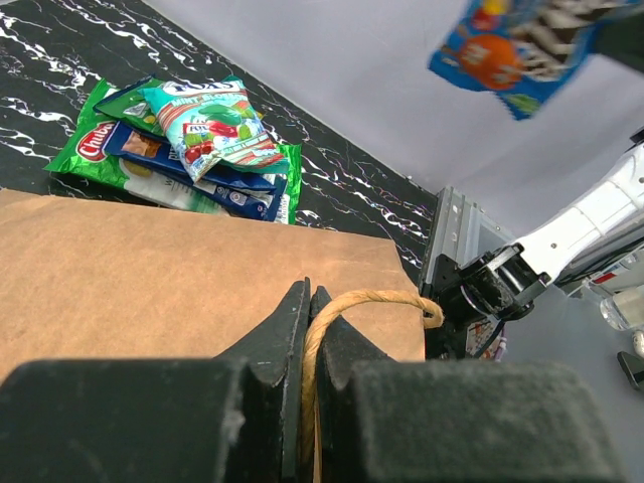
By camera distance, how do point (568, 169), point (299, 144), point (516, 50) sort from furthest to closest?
point (568, 169), point (299, 144), point (516, 50)

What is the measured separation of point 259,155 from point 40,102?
0.278 m

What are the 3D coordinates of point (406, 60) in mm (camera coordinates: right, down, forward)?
(148, -296, 634)

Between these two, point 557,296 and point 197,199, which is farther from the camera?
point 557,296

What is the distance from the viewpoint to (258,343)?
8.9 centimetres

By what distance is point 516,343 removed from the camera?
622mm

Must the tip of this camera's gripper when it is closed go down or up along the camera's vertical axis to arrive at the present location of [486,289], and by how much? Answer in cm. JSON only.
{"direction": "down", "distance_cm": 3.8}

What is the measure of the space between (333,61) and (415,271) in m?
0.381

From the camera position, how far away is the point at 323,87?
27.96 inches

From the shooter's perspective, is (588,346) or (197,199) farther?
(588,346)

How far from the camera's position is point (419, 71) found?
25.14 inches

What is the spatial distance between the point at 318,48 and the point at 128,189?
1.364 ft

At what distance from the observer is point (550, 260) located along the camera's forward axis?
1.538 feet

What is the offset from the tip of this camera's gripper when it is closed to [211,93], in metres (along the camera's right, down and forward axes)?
(-0.120, -0.199, 0.318)

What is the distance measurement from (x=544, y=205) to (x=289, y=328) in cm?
77.8

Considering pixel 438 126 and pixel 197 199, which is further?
pixel 438 126

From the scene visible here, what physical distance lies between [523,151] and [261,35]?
0.499 metres

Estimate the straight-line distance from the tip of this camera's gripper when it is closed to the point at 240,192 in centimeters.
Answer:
33.6

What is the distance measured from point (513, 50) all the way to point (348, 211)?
1.536ft

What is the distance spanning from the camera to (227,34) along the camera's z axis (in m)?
0.704

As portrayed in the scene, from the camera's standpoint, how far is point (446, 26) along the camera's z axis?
0.582 meters

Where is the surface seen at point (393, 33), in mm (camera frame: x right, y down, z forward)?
(124, -329, 612)

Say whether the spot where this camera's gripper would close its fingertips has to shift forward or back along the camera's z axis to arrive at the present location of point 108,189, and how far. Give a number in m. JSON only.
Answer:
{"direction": "forward", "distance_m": 0.300}

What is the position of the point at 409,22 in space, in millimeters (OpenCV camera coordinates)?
(144, -337, 595)

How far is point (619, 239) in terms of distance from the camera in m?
0.698

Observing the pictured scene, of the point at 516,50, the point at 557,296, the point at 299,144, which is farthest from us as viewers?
the point at 557,296

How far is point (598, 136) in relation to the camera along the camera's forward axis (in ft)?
2.032
